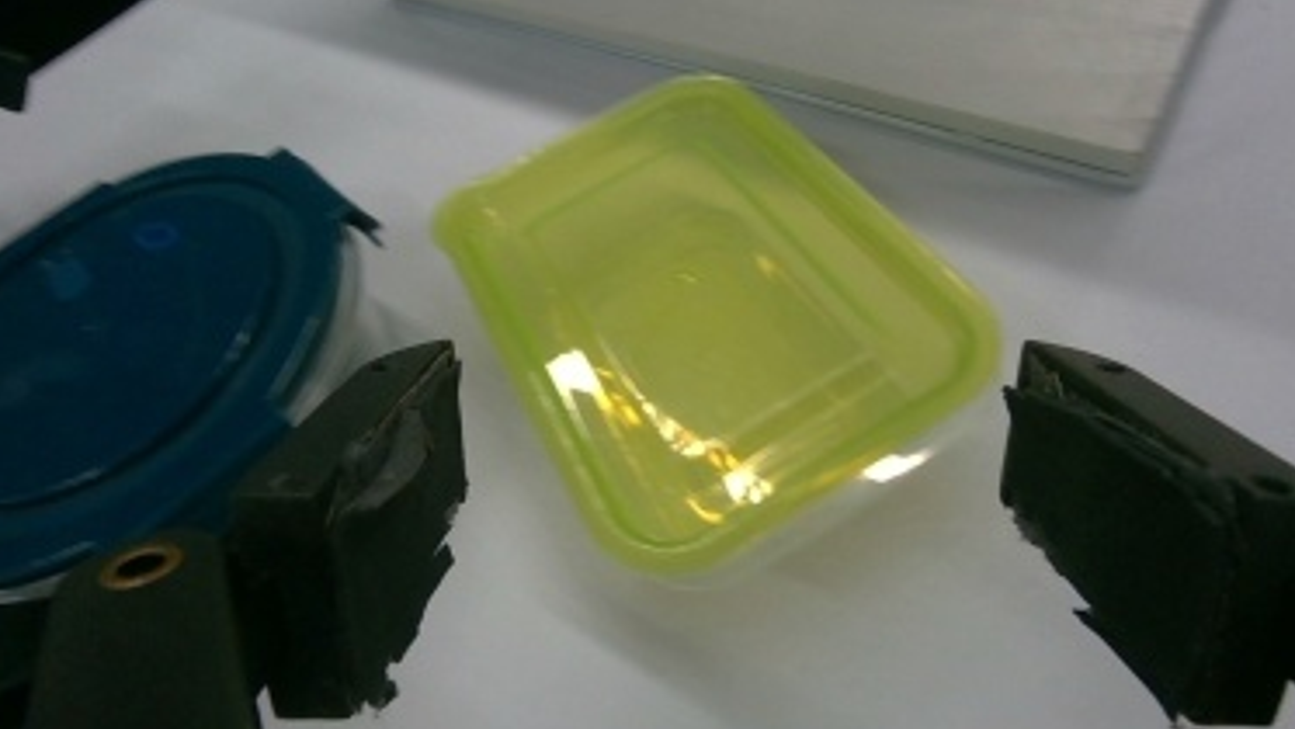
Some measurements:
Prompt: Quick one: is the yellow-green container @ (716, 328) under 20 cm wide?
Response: yes

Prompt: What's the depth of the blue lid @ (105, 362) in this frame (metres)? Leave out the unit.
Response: 0.209

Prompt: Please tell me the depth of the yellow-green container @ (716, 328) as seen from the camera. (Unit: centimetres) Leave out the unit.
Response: 20.5

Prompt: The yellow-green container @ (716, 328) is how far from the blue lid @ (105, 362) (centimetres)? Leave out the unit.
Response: 17.0

